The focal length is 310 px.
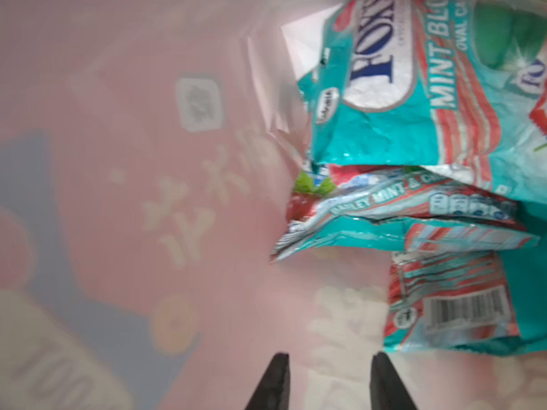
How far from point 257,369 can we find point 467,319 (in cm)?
9.9

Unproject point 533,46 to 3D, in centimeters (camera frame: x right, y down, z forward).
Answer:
(10.6, -6.1, 10.5)

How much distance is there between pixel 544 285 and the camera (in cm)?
10.8

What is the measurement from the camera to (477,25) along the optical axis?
116 millimetres

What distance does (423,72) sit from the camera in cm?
11.6

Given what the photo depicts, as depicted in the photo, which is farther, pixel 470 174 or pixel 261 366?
pixel 261 366

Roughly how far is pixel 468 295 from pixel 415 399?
0.160 feet

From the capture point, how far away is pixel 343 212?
0.491ft

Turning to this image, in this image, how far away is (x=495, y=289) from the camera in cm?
12.1

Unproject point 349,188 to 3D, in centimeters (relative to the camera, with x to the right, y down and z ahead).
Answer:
(3.7, -0.7, 14.2)

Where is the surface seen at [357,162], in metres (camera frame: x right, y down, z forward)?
(0.034, -0.016, 0.117)

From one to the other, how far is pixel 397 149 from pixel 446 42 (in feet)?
0.173

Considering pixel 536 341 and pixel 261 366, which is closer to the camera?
pixel 536 341

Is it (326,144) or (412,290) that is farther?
(412,290)

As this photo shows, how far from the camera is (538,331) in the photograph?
103 millimetres

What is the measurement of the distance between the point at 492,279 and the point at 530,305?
1.8 centimetres

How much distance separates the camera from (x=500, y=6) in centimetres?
11.5

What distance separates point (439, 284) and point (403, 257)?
0.084 ft

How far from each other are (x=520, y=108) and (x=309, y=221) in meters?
0.103

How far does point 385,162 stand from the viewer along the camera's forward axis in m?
0.114

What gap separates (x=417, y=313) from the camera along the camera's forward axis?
0.458ft
